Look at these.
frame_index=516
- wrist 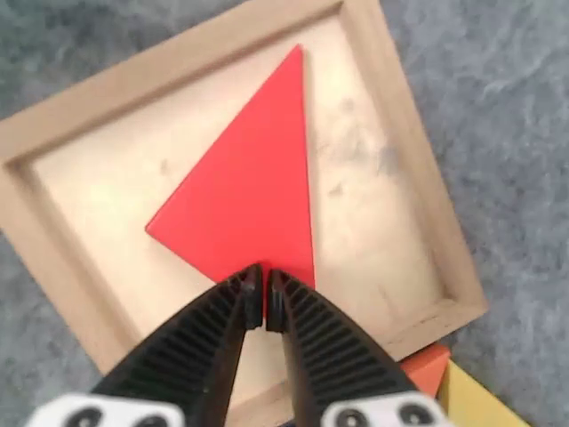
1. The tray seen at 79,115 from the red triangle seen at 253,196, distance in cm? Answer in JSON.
{"result_cm": 5.3}
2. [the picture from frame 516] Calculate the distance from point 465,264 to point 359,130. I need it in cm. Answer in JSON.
{"result_cm": 5.7}
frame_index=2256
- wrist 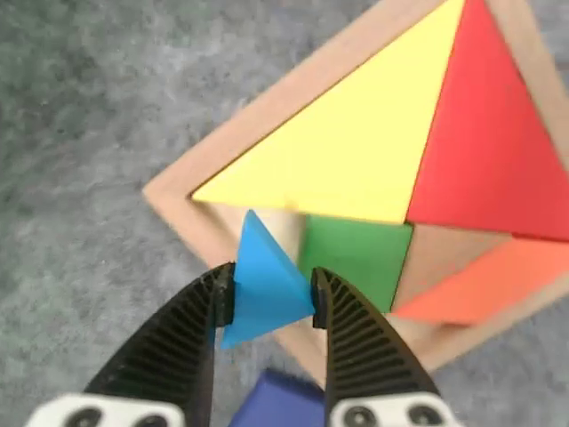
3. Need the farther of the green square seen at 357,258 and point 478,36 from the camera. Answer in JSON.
{"result": "green square seen at 357,258"}
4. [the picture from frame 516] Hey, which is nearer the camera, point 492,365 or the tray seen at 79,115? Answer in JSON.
{"result": "tray seen at 79,115"}
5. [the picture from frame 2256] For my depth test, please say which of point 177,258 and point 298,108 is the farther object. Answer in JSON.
{"result": "point 177,258"}
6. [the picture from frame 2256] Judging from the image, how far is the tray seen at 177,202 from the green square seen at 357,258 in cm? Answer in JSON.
{"result_cm": 6.2}
